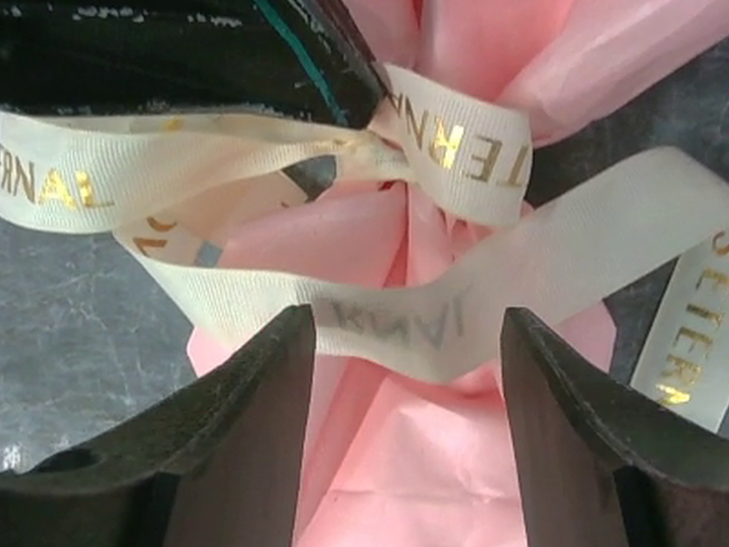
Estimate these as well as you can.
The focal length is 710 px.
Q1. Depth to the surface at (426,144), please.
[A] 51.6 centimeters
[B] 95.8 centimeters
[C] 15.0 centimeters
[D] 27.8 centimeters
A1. C

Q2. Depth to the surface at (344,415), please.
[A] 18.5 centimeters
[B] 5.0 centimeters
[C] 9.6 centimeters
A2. A

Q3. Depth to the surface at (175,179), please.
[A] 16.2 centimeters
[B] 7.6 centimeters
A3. A

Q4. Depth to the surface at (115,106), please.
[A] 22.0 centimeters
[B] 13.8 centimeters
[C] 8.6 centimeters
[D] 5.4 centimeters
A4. B

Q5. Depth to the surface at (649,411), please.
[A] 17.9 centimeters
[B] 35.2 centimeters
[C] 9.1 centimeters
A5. C

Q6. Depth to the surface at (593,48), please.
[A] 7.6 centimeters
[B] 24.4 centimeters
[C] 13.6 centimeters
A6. C

